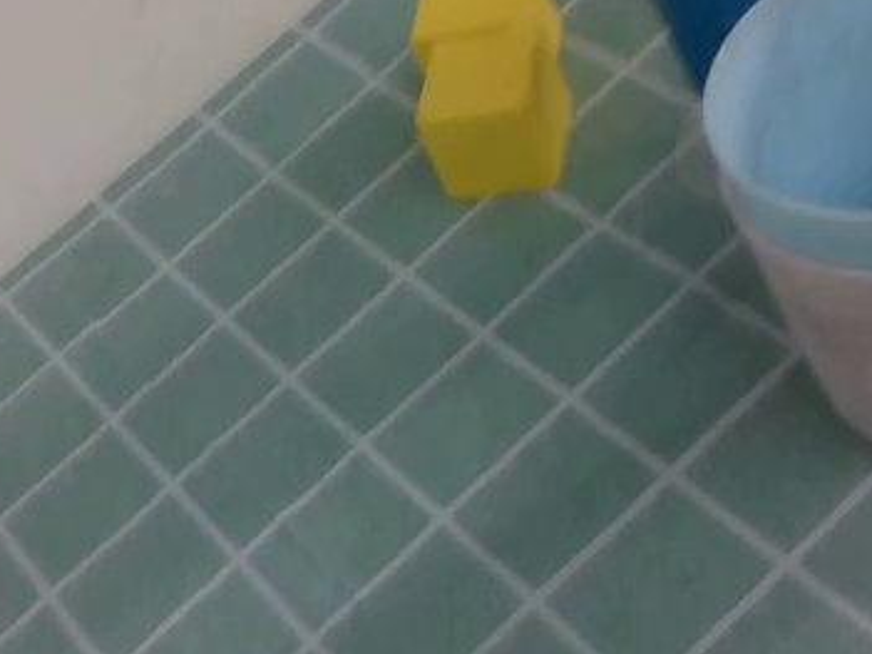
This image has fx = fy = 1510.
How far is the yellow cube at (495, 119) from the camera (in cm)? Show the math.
True span ~ 4.9 cm
Endpoints: (485, 32), (505, 193)
Span in the image = sqrt((505 - 485)**2 + (193 - 32)**2) = 162 px
Depth = focal length * true span / span in the image = 1510 * 4.9 / 162 = 45.7 cm
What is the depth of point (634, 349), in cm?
42.7
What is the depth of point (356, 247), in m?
0.494
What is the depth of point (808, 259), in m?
0.312
